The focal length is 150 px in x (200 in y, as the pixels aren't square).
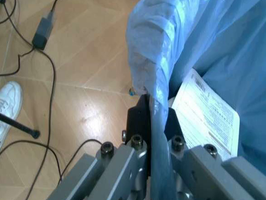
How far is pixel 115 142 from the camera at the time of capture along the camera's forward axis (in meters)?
0.80

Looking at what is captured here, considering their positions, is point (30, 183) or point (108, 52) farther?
point (108, 52)

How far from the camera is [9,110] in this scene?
70.8cm

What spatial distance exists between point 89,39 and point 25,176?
622 millimetres

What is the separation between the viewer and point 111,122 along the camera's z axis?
0.82 meters

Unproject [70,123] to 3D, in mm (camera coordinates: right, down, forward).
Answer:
(-330, 92, 784)

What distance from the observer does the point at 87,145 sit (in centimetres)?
77.8

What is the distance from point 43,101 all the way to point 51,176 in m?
0.29

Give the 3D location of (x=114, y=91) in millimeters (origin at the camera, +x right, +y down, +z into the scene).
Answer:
(-107, -40, 852)

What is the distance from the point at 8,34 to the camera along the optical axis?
0.81m

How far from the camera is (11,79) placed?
77.2cm

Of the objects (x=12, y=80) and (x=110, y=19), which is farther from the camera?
(x=110, y=19)

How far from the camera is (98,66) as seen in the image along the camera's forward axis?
2.821ft

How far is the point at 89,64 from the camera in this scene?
854 mm

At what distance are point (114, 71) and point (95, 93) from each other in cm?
14.7

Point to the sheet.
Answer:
(206, 116)

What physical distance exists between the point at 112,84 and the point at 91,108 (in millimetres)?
157
